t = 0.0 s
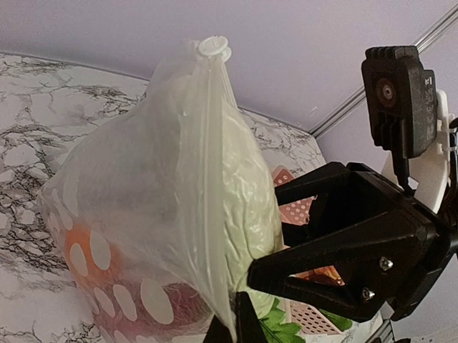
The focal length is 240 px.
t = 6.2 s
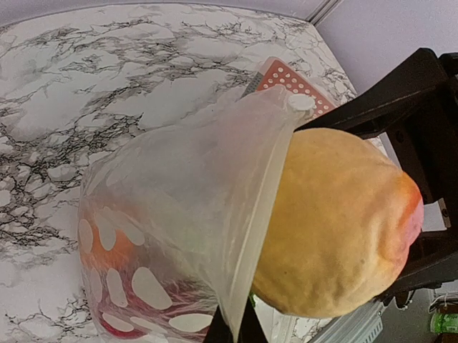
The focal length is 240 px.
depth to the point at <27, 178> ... 228 millimetres.
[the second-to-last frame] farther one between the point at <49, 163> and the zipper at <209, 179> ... The point at <49, 163>.
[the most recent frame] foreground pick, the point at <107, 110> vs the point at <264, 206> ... The point at <264, 206>.
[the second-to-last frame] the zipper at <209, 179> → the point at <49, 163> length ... 332 millimetres.
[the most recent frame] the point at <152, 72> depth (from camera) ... 349 millimetres.
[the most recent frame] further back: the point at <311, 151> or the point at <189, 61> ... The point at <189, 61>.
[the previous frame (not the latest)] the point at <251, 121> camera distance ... 657 millimetres.
